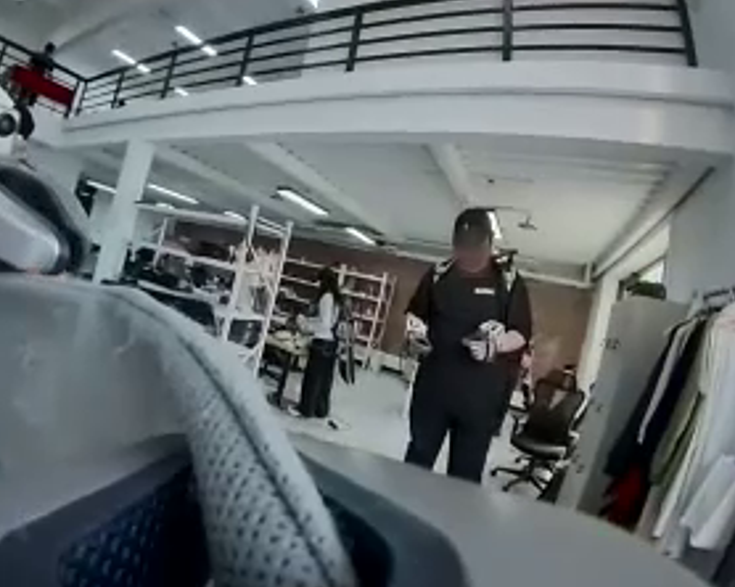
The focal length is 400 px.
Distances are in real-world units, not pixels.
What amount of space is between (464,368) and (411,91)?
1.763 m

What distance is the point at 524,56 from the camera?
258.5 centimetres

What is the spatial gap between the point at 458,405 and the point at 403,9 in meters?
2.940

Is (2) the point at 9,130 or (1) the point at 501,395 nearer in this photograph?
(2) the point at 9,130

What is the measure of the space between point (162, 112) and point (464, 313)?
3431 millimetres

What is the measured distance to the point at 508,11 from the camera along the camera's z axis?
258.8 cm

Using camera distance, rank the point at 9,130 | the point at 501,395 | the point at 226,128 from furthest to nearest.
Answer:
the point at 226,128, the point at 501,395, the point at 9,130

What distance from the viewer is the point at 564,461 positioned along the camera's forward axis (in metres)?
3.597

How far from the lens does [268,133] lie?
2993 mm

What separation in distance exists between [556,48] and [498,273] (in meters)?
1.742

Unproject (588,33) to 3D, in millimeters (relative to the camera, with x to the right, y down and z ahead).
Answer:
(1635, -1680, 2431)

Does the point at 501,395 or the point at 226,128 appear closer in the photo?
the point at 501,395

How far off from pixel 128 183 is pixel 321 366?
9.449 ft

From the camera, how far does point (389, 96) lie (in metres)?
2.629

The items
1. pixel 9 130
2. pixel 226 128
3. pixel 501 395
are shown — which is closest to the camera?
pixel 9 130

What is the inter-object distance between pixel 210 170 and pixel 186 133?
1.625 m

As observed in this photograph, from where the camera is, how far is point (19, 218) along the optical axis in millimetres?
148

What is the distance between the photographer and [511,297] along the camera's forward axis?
2.026 m

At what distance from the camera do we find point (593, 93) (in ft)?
7.207

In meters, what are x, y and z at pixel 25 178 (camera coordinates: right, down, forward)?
(-0.215, -0.070, 0.186)

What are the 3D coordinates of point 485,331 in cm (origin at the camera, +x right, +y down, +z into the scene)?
(54.4, 17.9, 193.2)

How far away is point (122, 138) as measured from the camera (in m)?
3.734
